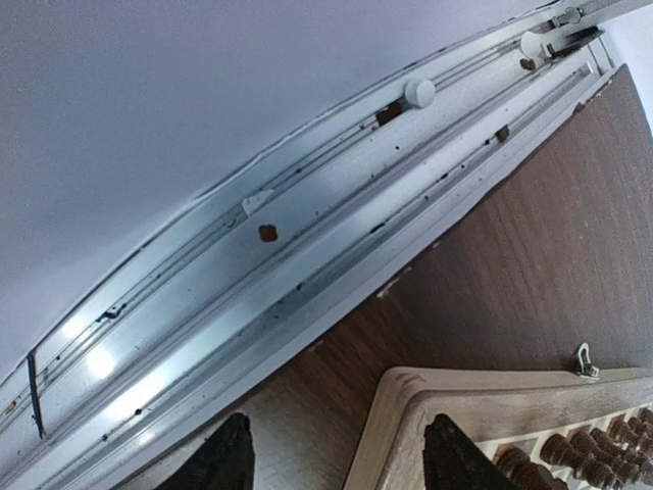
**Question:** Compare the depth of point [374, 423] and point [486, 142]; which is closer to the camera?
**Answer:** Point [374, 423].

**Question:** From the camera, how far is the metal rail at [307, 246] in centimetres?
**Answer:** 13.1 centimeters.

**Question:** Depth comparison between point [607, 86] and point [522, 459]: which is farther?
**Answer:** Point [607, 86].

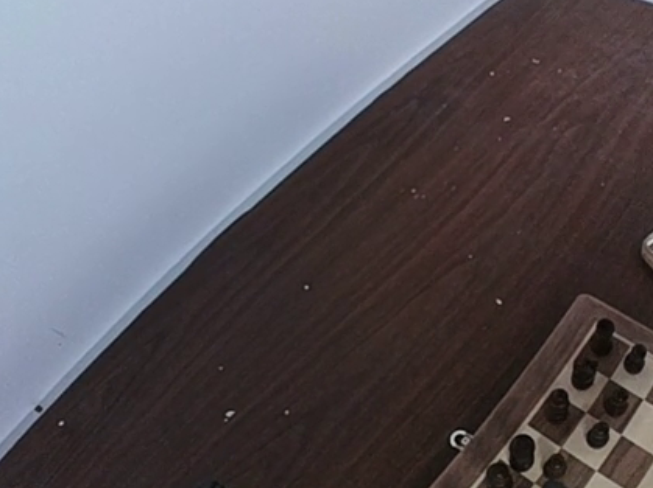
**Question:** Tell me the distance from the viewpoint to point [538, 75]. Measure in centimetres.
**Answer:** 56.2 centimeters.

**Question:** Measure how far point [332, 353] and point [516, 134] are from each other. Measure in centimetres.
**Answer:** 29.5 centimeters.

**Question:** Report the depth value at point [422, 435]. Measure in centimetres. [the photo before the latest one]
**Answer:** 10.7 centimeters.

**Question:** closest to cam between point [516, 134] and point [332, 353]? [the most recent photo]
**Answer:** Point [332, 353].

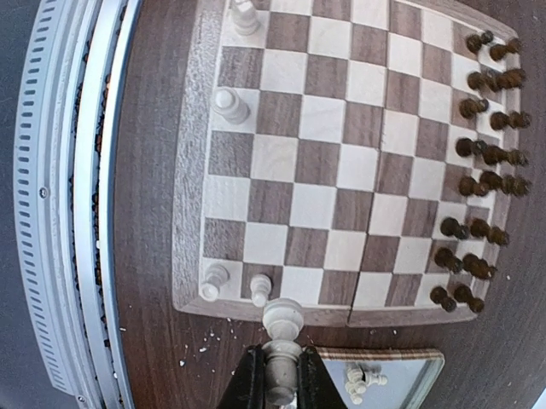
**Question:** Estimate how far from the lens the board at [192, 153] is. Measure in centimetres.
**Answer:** 19.4 centimeters.

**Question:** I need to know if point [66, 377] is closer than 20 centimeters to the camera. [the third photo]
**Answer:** No.

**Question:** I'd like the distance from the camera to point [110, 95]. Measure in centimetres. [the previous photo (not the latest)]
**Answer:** 45.4 centimeters.

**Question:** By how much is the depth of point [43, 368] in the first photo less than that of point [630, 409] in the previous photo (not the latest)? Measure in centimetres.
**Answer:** 18.4 centimeters.

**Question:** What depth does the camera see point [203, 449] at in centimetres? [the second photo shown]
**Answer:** 43.0 centimeters.

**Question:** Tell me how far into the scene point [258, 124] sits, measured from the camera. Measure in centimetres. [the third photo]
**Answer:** 19.1 centimeters.

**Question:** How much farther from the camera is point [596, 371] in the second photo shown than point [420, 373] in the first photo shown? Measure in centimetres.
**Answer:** 20.6 centimeters.

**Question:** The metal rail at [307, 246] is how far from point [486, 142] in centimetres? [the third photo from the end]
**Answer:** 10.0 centimeters.

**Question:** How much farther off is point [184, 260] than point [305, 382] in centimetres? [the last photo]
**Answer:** 14.0 centimeters.

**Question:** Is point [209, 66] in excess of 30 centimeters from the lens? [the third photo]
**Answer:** No.

